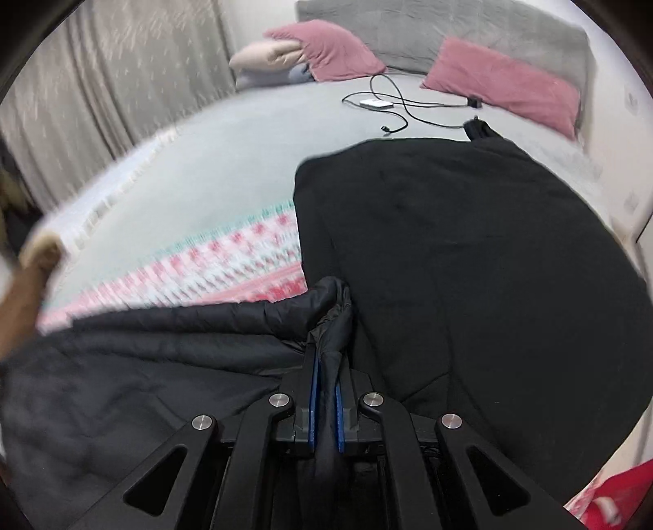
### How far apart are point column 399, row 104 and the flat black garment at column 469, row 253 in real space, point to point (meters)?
0.661m

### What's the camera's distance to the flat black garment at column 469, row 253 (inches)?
4.9in

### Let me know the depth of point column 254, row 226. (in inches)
11.3in

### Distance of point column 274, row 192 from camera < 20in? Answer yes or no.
yes

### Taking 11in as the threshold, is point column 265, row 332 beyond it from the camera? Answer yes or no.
no

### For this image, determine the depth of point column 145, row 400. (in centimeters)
13.4cm

